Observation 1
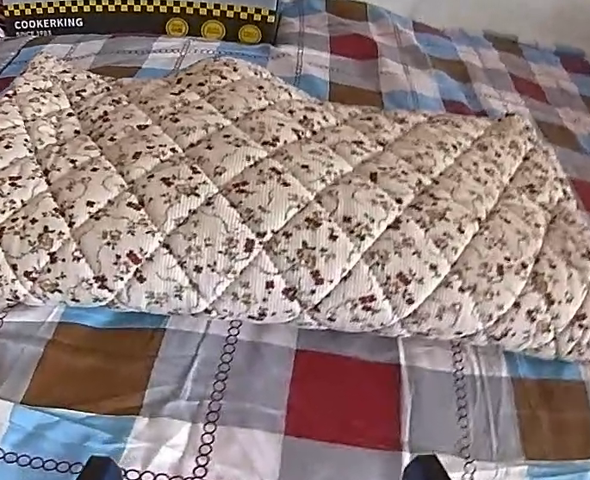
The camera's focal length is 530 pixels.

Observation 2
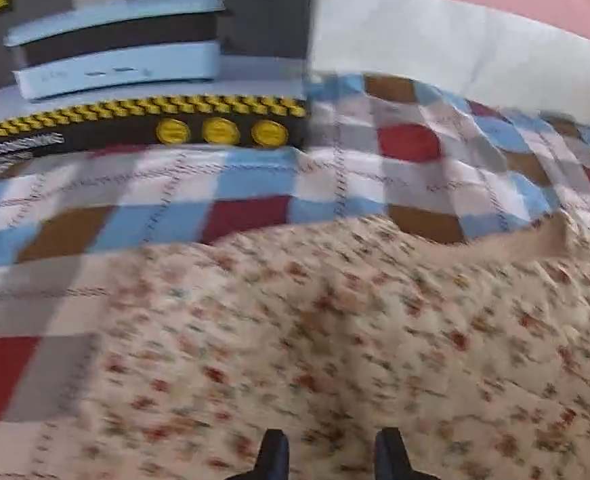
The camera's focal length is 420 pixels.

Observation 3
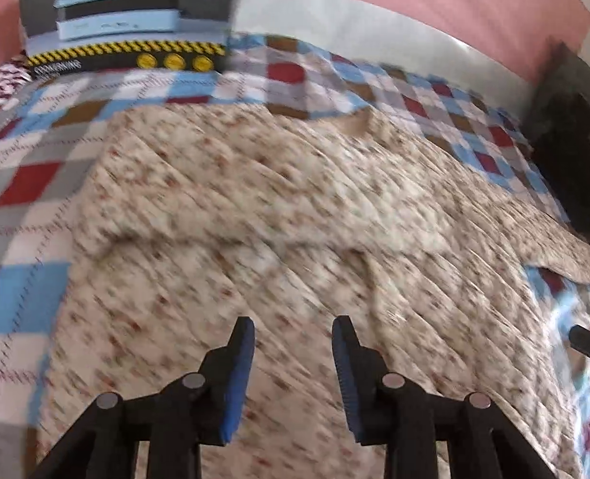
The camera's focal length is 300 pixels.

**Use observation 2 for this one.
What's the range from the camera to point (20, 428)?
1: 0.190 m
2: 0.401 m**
1

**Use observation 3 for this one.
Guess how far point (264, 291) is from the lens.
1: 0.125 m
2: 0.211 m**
2

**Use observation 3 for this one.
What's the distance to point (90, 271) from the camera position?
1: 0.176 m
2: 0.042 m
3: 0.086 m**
1

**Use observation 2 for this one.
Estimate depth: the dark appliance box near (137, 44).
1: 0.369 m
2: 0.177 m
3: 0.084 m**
1

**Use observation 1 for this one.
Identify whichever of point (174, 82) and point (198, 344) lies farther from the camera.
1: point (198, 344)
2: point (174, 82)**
2

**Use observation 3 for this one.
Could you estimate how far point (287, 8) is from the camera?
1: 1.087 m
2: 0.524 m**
2

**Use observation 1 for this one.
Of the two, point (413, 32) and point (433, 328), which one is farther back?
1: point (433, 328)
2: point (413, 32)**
2

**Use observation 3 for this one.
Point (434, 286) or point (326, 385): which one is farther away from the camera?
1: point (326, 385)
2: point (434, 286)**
2

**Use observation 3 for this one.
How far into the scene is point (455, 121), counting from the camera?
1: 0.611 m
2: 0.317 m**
1

